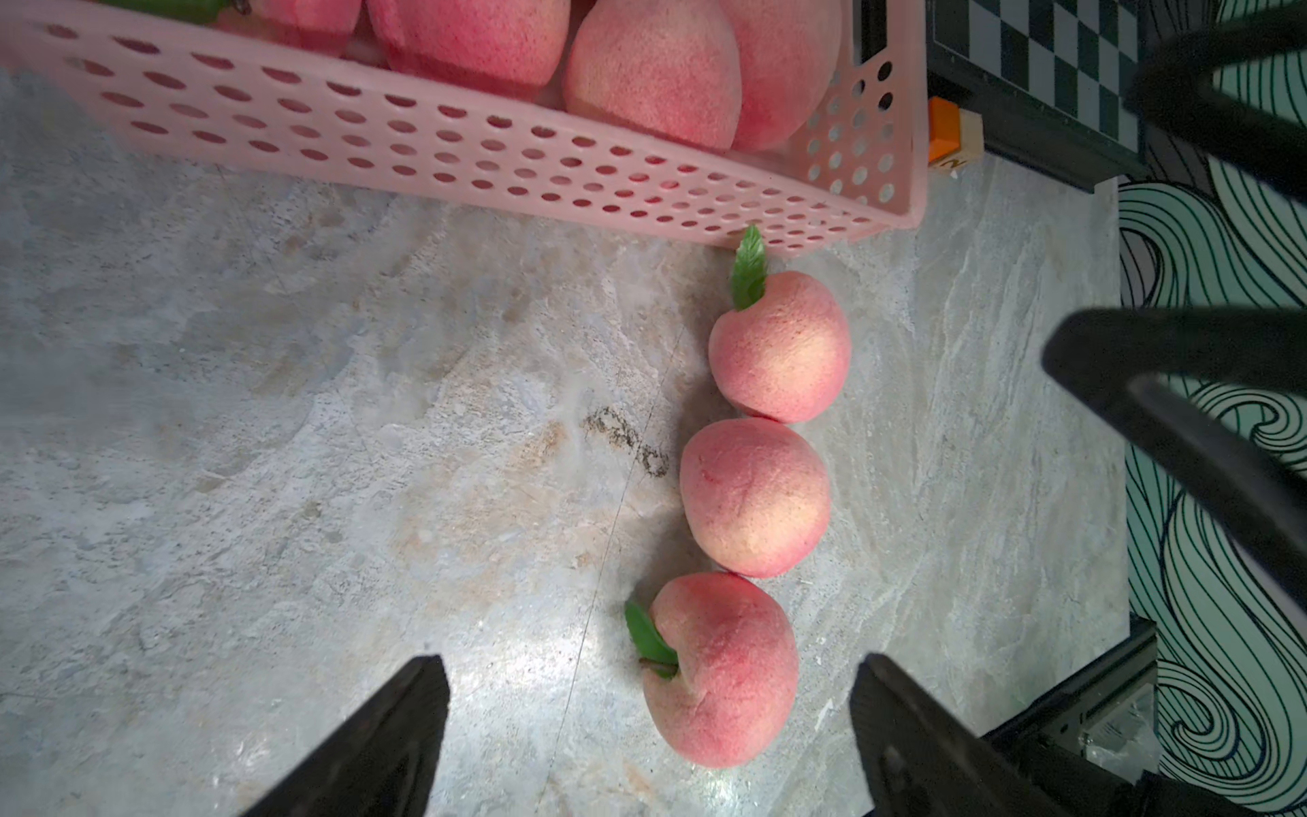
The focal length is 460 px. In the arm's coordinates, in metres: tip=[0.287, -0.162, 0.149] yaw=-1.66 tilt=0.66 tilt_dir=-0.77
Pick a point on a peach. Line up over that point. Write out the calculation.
Peach: at (719, 710)
Spot straight below the gripper: (517, 534)
Gap right in the image ≈ 0.074 m
Gap up in the image ≈ -0.066 m
Image right, in the arm's axes = (cos(yaw), sin(yaw)) = (cos(-1.66), sin(-1.66)) = (-0.089, -0.996)
Image up, in the arm's axes = (-sin(yaw), cos(yaw)) = (0.996, -0.089)
Move = gap right × image right + gap up × image up = 0.074 × (-0.089, -0.996) + (-0.066) × (0.996, -0.089) = (-0.072, -0.068) m
Target = tip + move = (0.287, -0.162) + (-0.072, -0.068) = (0.215, -0.230) m
Distance to move = √((-0.072)² + (-0.068)²) = 0.099 m
Already lined up (within 0.02 m)? 0.099 ≥ 0.02, so no
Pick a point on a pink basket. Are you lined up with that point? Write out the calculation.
Pink basket: at (201, 94)
Spot straight below the gripper: (517, 534)
Gap right in the image ≈ -0.098 m
Gap up in the image ≈ 0.136 m
Image right, in the arm's axes = (cos(yaw), sin(yaw)) = (cos(-1.66), sin(-1.66)) = (-0.089, -0.996)
Image up, in the arm's axes = (-sin(yaw), cos(yaw)) = (0.996, -0.089)
Move = gap right × image right + gap up × image up = -0.098 × (-0.089, -0.996) + 0.136 × (0.996, -0.089) = (0.144, 0.086) m
Target = tip + move = (0.287, -0.162) + (0.144, 0.086) = (0.431, -0.076) m
Distance to move = √(0.144² + 0.086²) = 0.168 m
Lined up (within 0.02 m)? 0.168 ≥ 0.02, so no
